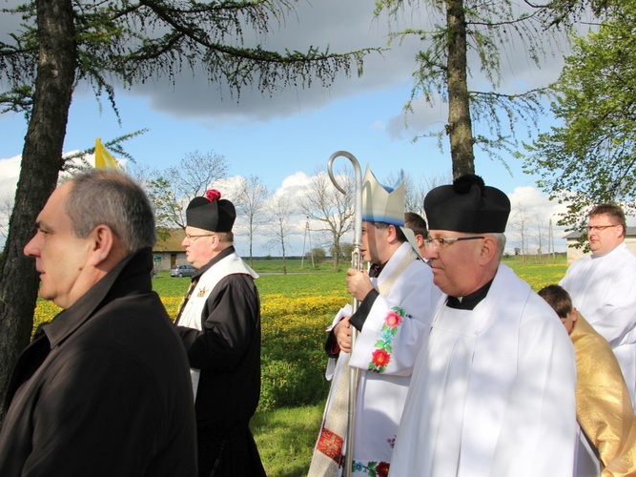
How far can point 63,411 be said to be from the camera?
1.39 m

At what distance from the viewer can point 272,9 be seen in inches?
208

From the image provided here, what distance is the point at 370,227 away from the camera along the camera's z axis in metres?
3.69

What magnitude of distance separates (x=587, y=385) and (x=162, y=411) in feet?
8.56

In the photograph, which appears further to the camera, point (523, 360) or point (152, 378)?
point (523, 360)

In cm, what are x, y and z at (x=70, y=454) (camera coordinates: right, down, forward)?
(-56, 49, 136)

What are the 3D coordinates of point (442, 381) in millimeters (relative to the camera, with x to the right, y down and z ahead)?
(490, 559, 2332)

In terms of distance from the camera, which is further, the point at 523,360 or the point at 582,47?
the point at 582,47

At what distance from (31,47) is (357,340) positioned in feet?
11.8

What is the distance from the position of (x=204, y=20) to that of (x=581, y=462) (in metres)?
4.46

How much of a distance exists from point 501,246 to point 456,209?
0.25 meters

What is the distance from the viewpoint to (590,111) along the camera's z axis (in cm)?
1406

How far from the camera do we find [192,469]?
1638 millimetres

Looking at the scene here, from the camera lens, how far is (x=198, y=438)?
3.51 metres

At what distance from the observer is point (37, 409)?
4.72ft

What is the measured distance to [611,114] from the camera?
1319 centimetres

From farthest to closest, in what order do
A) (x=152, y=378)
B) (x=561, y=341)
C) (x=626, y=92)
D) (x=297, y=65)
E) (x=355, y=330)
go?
(x=626, y=92) → (x=297, y=65) → (x=355, y=330) → (x=561, y=341) → (x=152, y=378)

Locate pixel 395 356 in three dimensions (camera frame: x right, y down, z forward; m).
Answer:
(0.41, 0.62, 3.14)

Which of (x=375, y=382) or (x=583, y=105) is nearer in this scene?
(x=375, y=382)

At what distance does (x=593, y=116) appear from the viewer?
13575mm

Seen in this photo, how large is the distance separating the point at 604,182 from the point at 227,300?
511 inches

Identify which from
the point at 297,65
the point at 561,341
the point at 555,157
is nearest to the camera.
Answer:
the point at 561,341

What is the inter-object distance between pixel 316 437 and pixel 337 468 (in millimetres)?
2827
